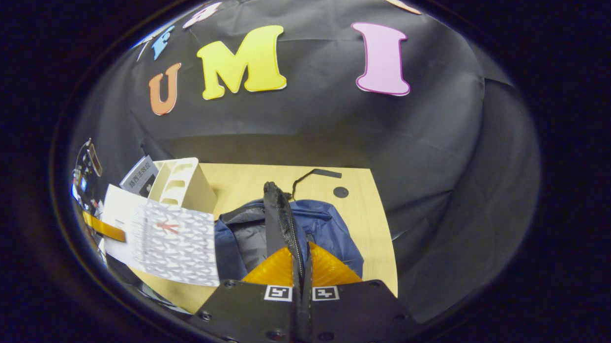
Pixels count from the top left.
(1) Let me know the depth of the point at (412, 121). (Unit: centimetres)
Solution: 44.2
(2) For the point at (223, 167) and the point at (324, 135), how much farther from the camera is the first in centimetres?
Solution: 15.8
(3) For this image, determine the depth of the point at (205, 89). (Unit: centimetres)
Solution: 47.9
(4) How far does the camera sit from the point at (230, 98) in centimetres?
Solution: 50.3
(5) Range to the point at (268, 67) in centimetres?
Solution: 41.2
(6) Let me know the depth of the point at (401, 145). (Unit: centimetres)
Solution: 51.9
